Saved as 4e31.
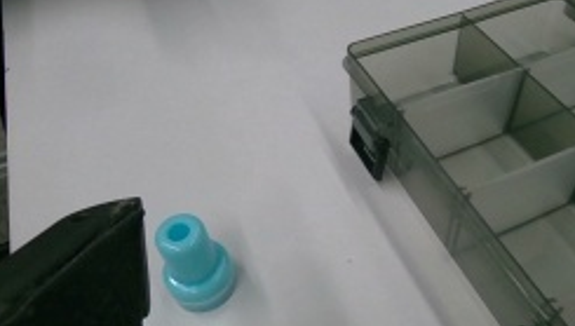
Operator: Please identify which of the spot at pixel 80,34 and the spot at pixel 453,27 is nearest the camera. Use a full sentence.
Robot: Of the spot at pixel 80,34 and the spot at pixel 453,27, nearest the camera position is the spot at pixel 453,27.
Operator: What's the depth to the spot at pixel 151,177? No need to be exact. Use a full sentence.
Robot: The range from the camera to the spot at pixel 151,177 is 26cm.
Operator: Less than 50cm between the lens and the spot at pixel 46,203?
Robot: yes
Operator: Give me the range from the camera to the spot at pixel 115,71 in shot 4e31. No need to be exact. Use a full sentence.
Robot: The range from the camera to the spot at pixel 115,71 in shot 4e31 is 32cm.
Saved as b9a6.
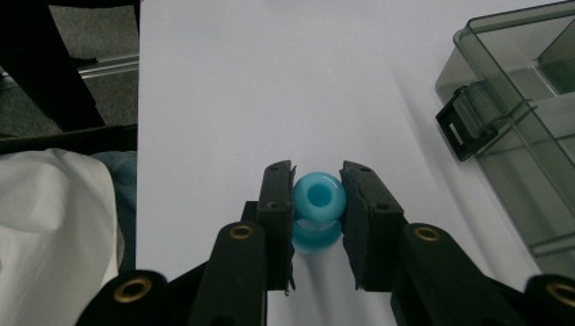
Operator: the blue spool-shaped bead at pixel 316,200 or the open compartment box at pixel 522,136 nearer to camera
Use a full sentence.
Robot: The blue spool-shaped bead at pixel 316,200 and the open compartment box at pixel 522,136 differ in depth, and the closer of them is the blue spool-shaped bead.
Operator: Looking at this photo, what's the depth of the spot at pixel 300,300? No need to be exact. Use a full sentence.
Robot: In this image, the depth of the spot at pixel 300,300 is roughly 12cm.
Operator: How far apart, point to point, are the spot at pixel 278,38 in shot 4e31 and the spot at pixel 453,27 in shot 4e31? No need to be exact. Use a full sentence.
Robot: The spot at pixel 278,38 in shot 4e31 and the spot at pixel 453,27 in shot 4e31 sit about 12cm from each other.
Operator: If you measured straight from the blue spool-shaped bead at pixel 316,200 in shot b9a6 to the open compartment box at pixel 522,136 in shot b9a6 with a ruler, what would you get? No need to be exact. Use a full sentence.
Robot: Measured in 3D, the distance from the blue spool-shaped bead at pixel 316,200 in shot b9a6 to the open compartment box at pixel 522,136 in shot b9a6 is 9cm.
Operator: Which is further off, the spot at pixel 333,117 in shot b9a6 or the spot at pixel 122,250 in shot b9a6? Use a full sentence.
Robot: When the spot at pixel 333,117 in shot b9a6 and the spot at pixel 122,250 in shot b9a6 are compared by camera distance, the farther is the spot at pixel 122,250 in shot b9a6.
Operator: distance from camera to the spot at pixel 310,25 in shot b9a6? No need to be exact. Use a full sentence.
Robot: From the look of it, the spot at pixel 310,25 in shot b9a6 is 20cm from the camera.
